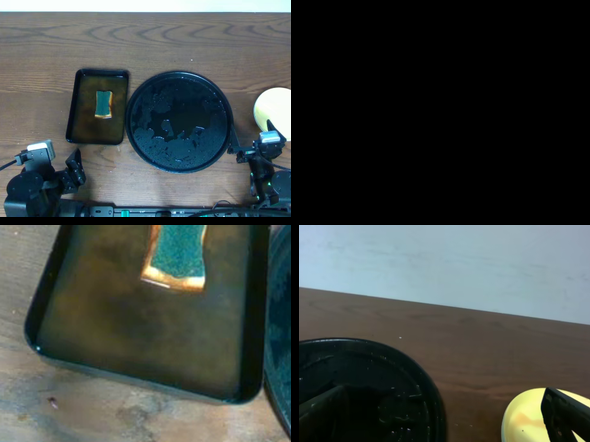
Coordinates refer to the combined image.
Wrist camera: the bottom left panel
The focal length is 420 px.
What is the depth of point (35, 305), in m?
0.33
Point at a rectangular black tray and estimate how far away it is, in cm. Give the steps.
Pixel: (64, 243)
Edge pixels: (59, 228), (265, 283)
Apparent size = sqrt((265 - 59)^2 + (283 - 228)^2) = 213 px
Actual size ≈ 19.3 cm
Distance from the camera = focal length * actual size / apparent size = 420 * 19.3 / 213 = 38.1 cm
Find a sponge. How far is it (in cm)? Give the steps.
Pixel: (179, 241)
Edge pixels: (151, 236), (203, 244)
Apparent size = sqrt((203 - 151)^2 + (244 - 236)^2) = 53 px
Actual size ≈ 4.9 cm
Distance from the camera = focal length * actual size / apparent size = 420 * 4.9 / 53 = 38.8 cm
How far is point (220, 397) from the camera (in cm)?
34.9
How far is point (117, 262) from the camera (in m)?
0.39
